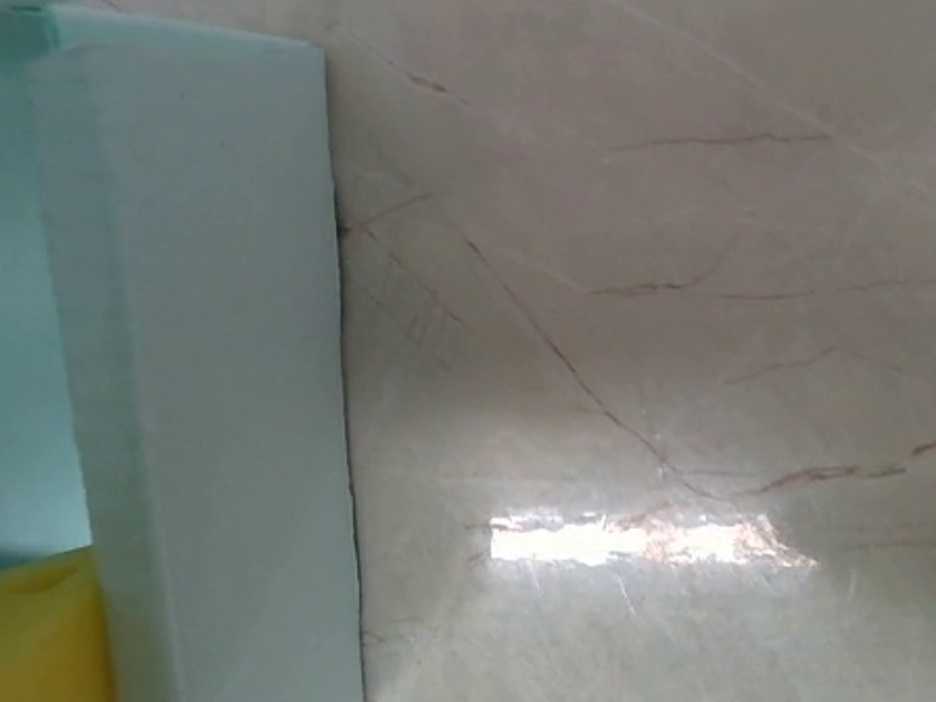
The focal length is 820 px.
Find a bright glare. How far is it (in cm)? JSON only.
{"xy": [621, 542], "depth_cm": 10.7}
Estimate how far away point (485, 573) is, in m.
0.115
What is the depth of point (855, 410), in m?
0.093
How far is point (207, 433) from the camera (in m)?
0.083
